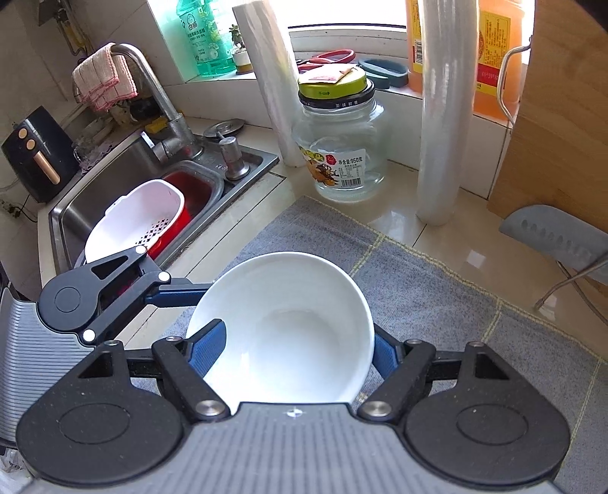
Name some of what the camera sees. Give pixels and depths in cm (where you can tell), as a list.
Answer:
- bowl [288,323]: 15.6 cm
- glass jar [342,151]
- sink [95,198]: 68.3 cm
- cleaver [559,231]
- white strainer [137,216]: 47.6 cm

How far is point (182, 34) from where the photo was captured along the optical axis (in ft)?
1.446

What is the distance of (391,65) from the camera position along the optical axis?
0.312 metres

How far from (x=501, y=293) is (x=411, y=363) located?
0.223 metres

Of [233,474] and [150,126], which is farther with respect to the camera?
[150,126]

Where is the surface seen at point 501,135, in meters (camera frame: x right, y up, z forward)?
(0.219, 0.132, 0.217)

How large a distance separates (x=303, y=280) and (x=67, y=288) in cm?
14.1

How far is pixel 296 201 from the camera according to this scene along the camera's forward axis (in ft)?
1.160

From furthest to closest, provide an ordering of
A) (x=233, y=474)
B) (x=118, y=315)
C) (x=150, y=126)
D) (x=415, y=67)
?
1. (x=150, y=126)
2. (x=415, y=67)
3. (x=118, y=315)
4. (x=233, y=474)

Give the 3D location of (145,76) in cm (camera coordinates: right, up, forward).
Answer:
(-25.3, 31.4, 35.8)

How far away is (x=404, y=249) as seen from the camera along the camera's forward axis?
27.6cm

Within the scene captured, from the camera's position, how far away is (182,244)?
35.3 cm

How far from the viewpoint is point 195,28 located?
16.09 inches

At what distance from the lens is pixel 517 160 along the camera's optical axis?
17.5 cm

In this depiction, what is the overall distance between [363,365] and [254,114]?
50.6 centimetres

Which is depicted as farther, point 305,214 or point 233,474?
point 305,214

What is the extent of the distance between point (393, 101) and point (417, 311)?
0.792 ft

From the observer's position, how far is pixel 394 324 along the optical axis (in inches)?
9.18
